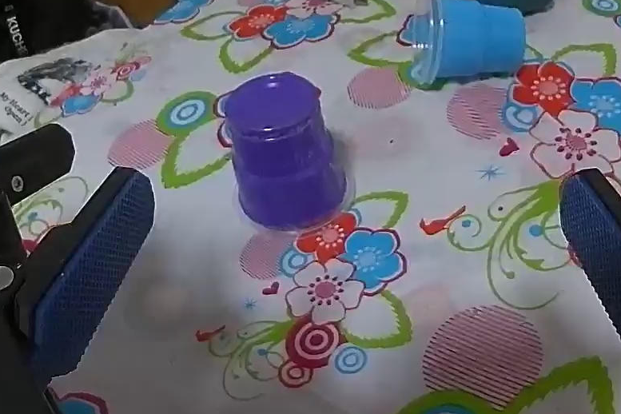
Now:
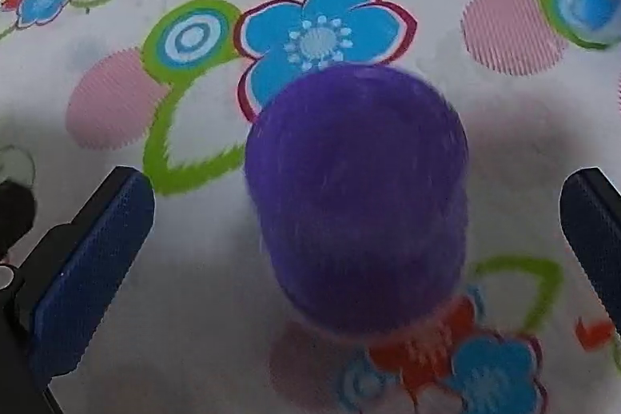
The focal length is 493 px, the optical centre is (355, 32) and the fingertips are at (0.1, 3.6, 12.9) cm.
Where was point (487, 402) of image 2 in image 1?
[369, 266]
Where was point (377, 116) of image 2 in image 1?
[278, 91]
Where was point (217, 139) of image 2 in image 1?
[207, 157]
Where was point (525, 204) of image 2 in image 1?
[384, 167]
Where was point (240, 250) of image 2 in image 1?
[222, 206]
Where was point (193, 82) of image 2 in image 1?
[190, 133]
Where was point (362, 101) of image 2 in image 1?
[272, 86]
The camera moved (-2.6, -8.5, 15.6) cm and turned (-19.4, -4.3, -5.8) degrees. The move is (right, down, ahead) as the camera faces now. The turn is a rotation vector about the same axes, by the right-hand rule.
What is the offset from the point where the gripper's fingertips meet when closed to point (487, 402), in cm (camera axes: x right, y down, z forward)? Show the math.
Same point in image 1: (369, 266)
Lens distortion: too large to triangulate
Depth ≈ 12.8 cm
Right of the camera ≈ 4.5 cm
Down from the camera ≈ 12.6 cm
From the fingertips = (right, down, depth) − fingertips = (4.5, 12.6, 12.8) − (0.1, 3.6, 12.9) = (4.4, 9.0, -0.1) cm
Between the fingers? no
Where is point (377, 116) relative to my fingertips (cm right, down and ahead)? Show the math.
Same point in image 1: (278, 91)
Lens distortion: small
With the camera's turn undone = (278, 91) rotated by (19.4, 4.3, 5.8) degrees = (318, -84)
Shift in y = -84 − 116 = -200 px
Pixels from centre = -84 − 32 = -116 px
Depth = (focal length × move down − pixels from centre × move ahead) ÷ shift = (493 × (-8.5) − (-116) × 15.6) ÷ (-200) = (-4190.5 − (-1809.6)) ÷ (-200) = -2380.9 ÷ (-200) = 11.9 cm
Right of the camera = (x − centre x) × depth ÷ focal length = (377 − 355) × 11.9 ÷ 493 = 0.5 cm
Down from the camera = (y − centre y) × depth ÷ focal length = (116 − 32) × 11.9 ÷ 493 = 2.0 cm
From the fingertips = (right, down, depth) − fingertips = (0.5, 2.0, 11.9) − (0.1, 3.6, 12.9) = (0.4, -1.6, -1.0) cm
Between the fingers? maybe
